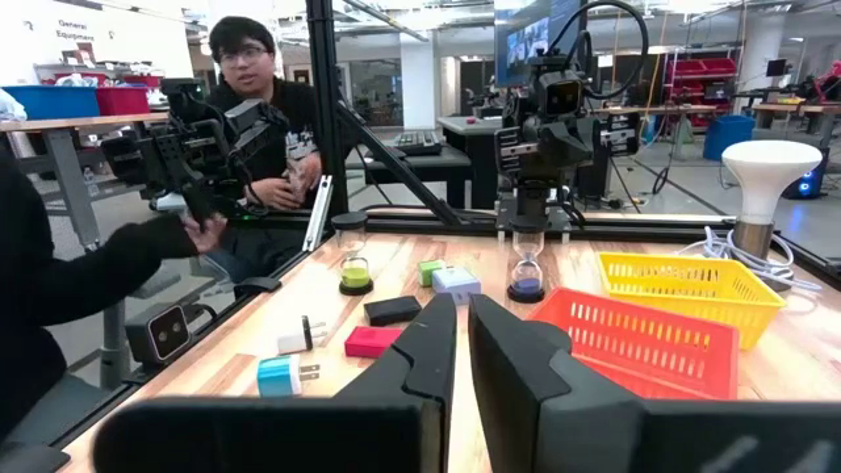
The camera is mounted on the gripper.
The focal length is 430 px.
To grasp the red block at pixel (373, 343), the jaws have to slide left.
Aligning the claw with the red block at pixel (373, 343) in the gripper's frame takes 5.7 centimetres left and 18.8 centimetres down.
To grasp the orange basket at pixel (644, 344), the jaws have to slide right.
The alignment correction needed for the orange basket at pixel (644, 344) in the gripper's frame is 19.8 centimetres right and 17.6 centimetres down.
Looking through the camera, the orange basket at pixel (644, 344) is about 39.7 centimetres away.
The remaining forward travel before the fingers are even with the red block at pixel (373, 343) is 26.2 centimetres.
